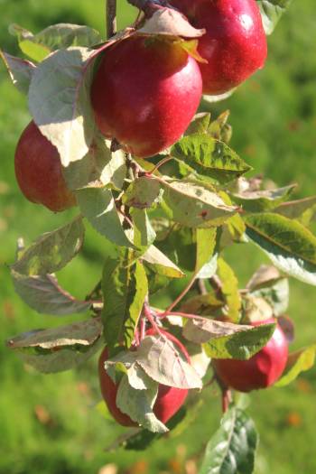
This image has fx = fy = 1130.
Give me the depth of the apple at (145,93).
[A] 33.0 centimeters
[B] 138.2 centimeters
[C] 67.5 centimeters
C

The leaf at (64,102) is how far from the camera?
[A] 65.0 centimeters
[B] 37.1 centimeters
A

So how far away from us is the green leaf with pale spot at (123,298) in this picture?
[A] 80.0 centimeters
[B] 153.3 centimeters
A

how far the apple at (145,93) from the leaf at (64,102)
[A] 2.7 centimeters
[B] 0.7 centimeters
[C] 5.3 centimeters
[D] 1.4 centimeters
C

